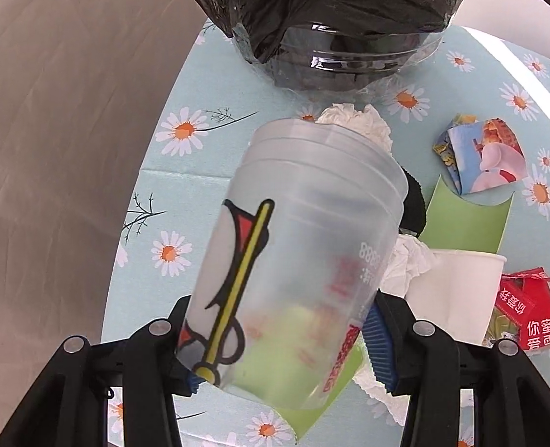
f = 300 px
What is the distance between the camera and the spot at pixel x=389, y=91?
Around 0.292 metres.
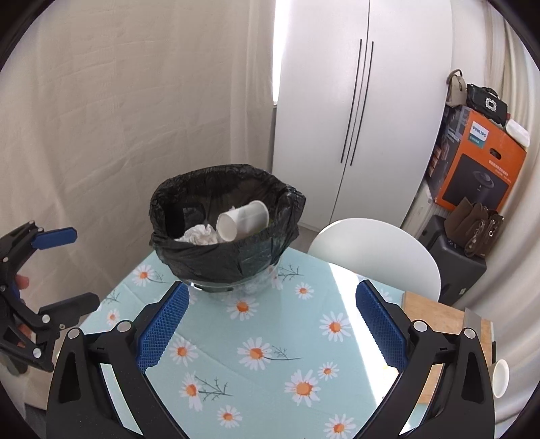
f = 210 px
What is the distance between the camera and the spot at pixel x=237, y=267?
Around 0.276 metres.
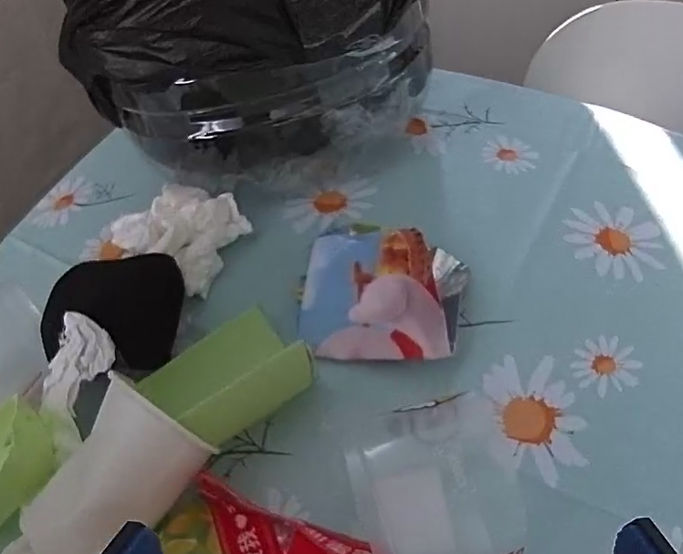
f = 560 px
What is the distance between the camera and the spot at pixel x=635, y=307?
Around 0.281 metres.
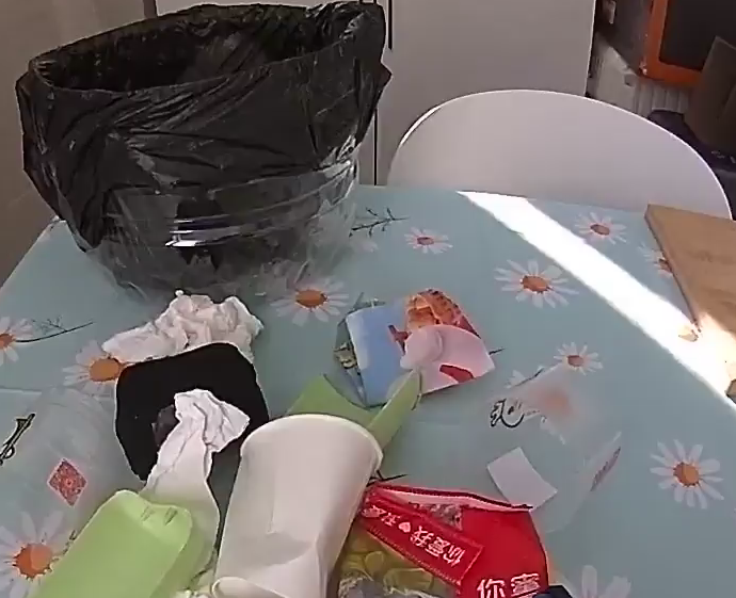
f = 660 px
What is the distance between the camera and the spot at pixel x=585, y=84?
Around 1.445 metres.
